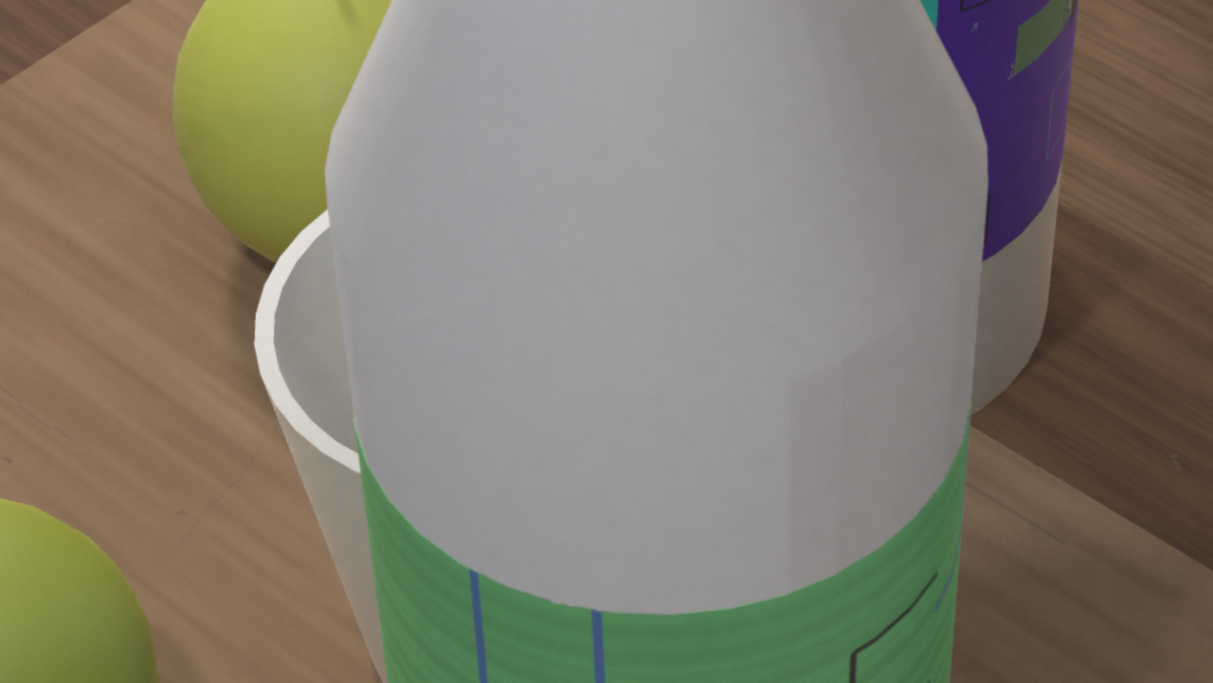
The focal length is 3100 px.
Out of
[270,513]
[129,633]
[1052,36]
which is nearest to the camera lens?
[129,633]

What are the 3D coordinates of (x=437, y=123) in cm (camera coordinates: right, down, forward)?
(-1.8, -2.3, 32.8)

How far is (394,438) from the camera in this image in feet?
1.169

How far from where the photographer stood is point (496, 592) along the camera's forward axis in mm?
360

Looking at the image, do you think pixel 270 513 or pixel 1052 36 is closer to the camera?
pixel 1052 36

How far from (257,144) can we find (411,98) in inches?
9.58

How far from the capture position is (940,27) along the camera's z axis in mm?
505

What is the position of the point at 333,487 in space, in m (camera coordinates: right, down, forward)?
(-0.043, 0.023, 0.481)

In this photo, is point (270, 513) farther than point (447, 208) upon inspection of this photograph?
Yes

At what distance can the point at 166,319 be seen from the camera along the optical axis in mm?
604

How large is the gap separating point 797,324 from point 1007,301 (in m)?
0.243

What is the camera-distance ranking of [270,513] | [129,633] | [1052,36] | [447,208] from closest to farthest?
[447,208] < [129,633] < [1052,36] < [270,513]

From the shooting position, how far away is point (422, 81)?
0.330 meters

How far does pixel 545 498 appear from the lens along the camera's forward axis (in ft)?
1.127

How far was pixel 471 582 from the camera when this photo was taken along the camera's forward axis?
14.24 inches

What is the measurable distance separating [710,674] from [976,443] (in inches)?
8.67

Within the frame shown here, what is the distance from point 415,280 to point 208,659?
0.733 feet

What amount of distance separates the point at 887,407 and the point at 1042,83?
20.2cm

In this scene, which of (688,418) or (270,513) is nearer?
(688,418)

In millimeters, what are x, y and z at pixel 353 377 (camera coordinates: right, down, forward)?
(-30, 4, 366)

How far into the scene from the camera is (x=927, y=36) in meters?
0.341

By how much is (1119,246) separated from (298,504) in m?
0.170

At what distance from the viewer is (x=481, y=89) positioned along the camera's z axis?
0.323m
